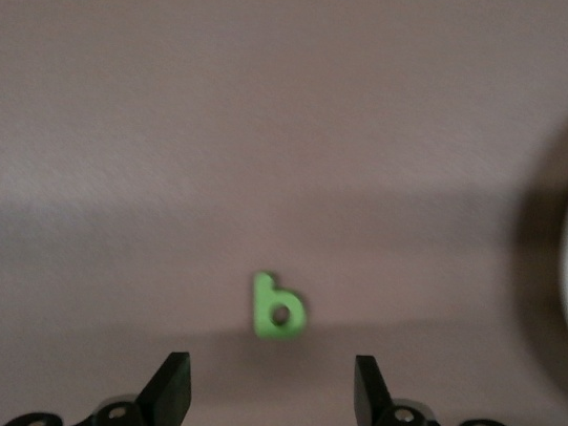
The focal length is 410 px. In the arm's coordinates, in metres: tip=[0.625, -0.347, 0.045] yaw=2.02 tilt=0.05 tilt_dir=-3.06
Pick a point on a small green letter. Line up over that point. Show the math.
Small green letter: at (271, 299)
Spot straight below the gripper: (276, 344)
Offset right in the image ~ -0.001 m
Offset up in the image ~ 0.026 m
Image right, in the arm's axes = (cos(yaw), sin(yaw)) = (cos(2.02), sin(2.02)) = (-0.434, 0.901)
Image up, in the arm's axes = (-sin(yaw), cos(yaw)) = (-0.901, -0.434)
Move = offset right * image right + offset up * image up = -0.001 * (-0.434, 0.901) + 0.026 * (-0.901, -0.434) = (-0.023, -0.012) m
Target = tip + move = (0.625, -0.347) + (-0.023, -0.012) = (0.602, -0.359) m
Distance to move = sqrt((-0.023)**2 + (-0.012)**2) = 0.026 m
Lined up before the move (within 0.02 m)? 0.026 >= 0.02, so no
